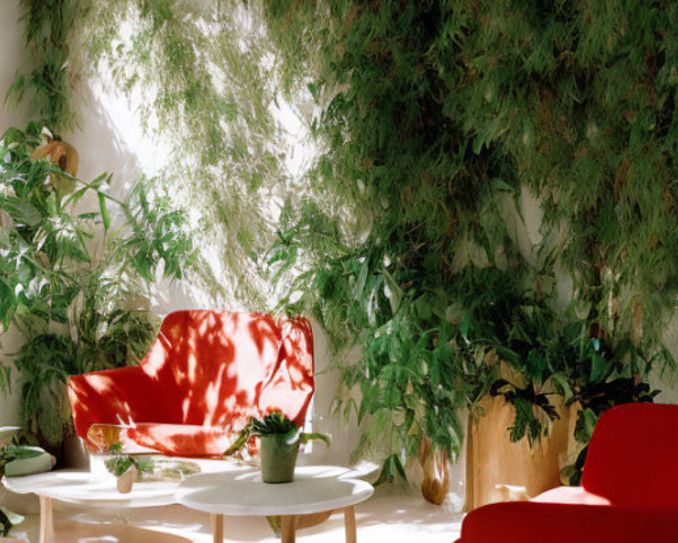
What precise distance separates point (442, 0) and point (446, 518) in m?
2.27

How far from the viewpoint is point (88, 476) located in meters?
4.46

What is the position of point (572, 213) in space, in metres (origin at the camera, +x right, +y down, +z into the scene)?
(0.98, -0.25, 4.85)

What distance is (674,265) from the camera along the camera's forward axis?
433 centimetres

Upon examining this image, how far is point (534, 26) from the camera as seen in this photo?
465 centimetres

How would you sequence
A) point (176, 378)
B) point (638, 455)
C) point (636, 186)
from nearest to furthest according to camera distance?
point (638, 455), point (636, 186), point (176, 378)

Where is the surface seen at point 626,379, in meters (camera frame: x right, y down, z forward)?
(1.13, 0.43, 4.60)

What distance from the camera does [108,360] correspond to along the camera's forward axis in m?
5.69

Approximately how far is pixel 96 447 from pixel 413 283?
159 centimetres

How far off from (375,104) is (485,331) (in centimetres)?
113

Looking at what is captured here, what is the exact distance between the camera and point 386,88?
5.13 m

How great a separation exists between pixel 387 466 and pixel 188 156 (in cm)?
180

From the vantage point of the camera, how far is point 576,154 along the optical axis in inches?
185

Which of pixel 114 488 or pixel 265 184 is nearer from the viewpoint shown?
pixel 114 488

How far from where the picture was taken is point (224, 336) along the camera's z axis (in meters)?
5.24

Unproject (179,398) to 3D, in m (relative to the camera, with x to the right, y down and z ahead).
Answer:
(-0.75, 0.59, 5.25)

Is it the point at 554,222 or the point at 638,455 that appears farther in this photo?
the point at 554,222

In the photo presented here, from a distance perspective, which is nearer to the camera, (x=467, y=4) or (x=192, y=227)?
(x=467, y=4)

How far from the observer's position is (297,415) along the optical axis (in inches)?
188

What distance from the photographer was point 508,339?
16.4 ft

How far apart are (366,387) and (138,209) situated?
5.05 feet

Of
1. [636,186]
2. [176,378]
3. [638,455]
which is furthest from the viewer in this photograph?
[176,378]

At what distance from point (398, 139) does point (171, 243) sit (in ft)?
4.25
